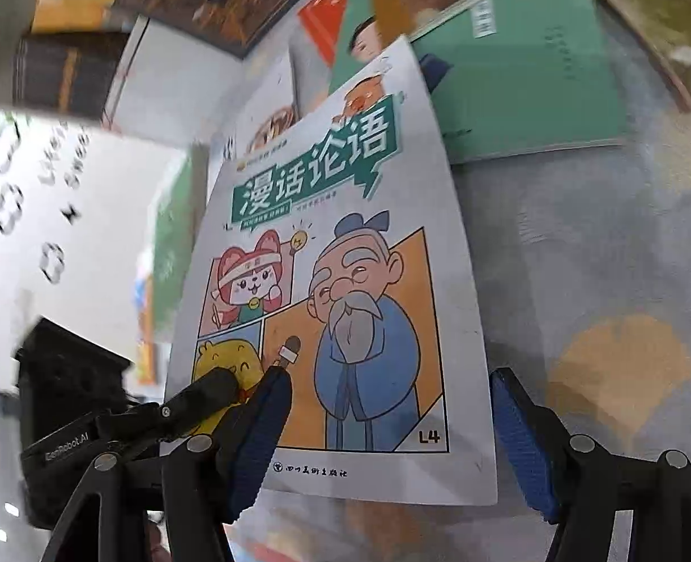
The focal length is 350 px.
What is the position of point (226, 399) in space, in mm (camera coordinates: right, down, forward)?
(-57, 55, 153)

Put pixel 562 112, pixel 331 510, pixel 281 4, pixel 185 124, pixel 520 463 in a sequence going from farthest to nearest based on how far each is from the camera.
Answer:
pixel 185 124, pixel 281 4, pixel 331 510, pixel 562 112, pixel 520 463

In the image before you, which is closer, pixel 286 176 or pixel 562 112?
pixel 562 112

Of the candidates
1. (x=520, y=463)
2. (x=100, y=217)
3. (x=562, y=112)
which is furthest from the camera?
(x=100, y=217)

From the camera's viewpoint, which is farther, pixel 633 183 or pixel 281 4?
pixel 281 4

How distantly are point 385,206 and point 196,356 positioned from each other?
13.7 centimetres

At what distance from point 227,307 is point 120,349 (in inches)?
61.51

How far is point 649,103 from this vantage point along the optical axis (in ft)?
0.260

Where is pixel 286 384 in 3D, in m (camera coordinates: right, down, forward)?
(-0.020, 0.034, 0.111)

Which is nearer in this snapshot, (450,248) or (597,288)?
(597,288)

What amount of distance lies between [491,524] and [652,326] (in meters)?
0.104

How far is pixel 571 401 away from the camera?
0.327ft

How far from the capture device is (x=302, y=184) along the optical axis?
0.189 meters

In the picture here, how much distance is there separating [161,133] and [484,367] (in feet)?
2.342

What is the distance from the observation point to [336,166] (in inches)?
6.85

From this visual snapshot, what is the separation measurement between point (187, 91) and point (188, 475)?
0.621 meters

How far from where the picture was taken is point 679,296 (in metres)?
0.074

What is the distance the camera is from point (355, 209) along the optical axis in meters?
0.158

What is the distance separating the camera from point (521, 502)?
0.106 meters

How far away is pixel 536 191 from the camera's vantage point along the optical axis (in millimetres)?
117

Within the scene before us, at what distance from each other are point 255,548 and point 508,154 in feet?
1.205

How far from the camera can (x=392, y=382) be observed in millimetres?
125

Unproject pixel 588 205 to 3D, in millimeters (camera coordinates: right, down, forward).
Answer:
(86, -28, 101)
